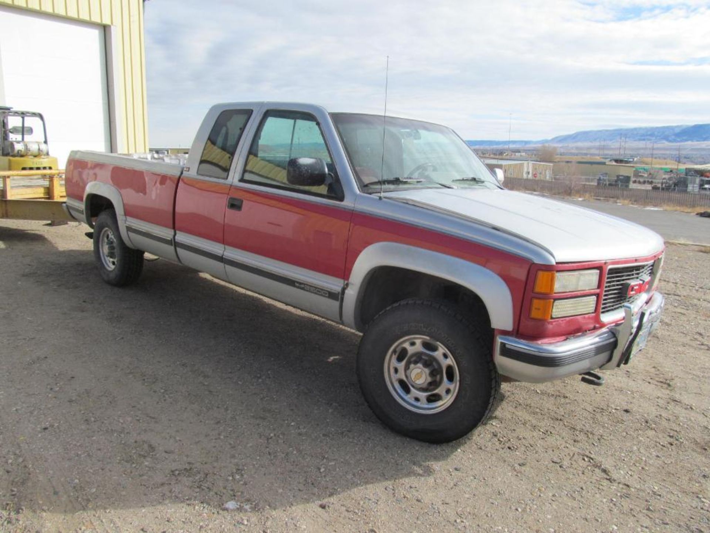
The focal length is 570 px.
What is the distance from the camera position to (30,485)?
280 centimetres

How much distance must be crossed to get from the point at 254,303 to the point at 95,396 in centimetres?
242

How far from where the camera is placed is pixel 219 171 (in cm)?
464

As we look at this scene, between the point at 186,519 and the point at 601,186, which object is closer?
the point at 186,519

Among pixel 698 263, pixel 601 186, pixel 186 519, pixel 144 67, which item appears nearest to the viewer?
pixel 186 519

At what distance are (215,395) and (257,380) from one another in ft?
1.21

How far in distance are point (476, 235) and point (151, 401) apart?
2348 mm

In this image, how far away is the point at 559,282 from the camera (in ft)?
9.68

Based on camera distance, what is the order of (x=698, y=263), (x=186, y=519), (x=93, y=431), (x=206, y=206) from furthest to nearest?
1. (x=698, y=263)
2. (x=206, y=206)
3. (x=93, y=431)
4. (x=186, y=519)

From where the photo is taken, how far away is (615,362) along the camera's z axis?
10.8 ft

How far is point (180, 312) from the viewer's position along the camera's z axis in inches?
221

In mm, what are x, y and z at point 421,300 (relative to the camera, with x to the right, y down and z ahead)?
(397, 205, 3398)

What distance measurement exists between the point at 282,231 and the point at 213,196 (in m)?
0.90

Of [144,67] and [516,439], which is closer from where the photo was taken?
[516,439]

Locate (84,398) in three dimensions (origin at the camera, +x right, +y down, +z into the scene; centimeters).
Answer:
(-177, 86, 372)

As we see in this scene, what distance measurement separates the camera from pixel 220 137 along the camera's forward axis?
4770 millimetres

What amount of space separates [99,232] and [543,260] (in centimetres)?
497

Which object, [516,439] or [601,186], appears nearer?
[516,439]

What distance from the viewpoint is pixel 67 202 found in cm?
671

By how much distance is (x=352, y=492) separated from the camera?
2910 millimetres

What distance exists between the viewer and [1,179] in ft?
26.5

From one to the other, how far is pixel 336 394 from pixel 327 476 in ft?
3.30

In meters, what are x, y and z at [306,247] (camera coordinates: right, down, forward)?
(-0.33, -0.13, 3.91)
